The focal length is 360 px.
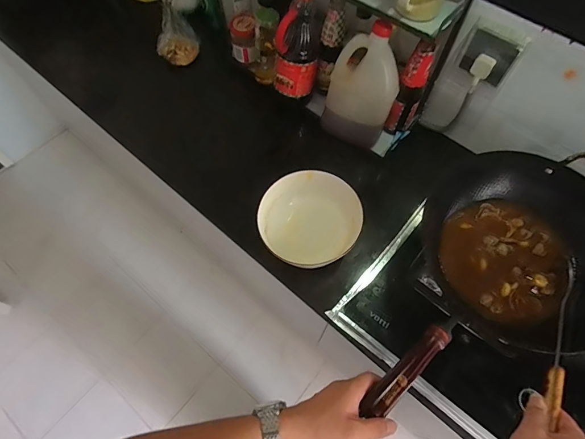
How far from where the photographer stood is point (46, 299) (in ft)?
4.972

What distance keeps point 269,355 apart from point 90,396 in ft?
2.194

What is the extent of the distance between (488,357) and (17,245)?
1.849 m

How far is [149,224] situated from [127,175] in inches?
14.47

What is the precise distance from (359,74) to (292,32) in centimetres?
16.7

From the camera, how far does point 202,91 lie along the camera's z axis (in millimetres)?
1115

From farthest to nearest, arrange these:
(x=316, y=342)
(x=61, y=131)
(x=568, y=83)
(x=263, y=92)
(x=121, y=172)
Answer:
(x=121, y=172)
(x=61, y=131)
(x=316, y=342)
(x=263, y=92)
(x=568, y=83)

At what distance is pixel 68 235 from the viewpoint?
1932mm

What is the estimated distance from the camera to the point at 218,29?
1.036 meters

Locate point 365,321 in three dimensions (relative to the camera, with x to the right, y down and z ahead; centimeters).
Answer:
(14.0, 19.4, 69.5)

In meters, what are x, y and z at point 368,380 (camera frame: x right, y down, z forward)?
(0.097, 0.203, 0.460)

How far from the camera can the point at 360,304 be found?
708 millimetres

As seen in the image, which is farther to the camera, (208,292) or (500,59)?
(208,292)

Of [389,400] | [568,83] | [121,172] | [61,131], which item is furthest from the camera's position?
[121,172]

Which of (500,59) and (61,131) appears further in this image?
(61,131)

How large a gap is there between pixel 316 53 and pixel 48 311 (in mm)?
1387

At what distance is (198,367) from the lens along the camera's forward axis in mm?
1384

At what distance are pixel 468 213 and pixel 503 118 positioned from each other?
23.9cm

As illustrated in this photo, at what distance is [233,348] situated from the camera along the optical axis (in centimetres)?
139.1

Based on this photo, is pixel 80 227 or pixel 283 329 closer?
pixel 283 329

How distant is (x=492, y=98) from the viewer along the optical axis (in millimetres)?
727

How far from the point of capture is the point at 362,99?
0.752m

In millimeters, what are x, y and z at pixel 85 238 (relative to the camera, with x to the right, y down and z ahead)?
(-1150, 106, 2022)
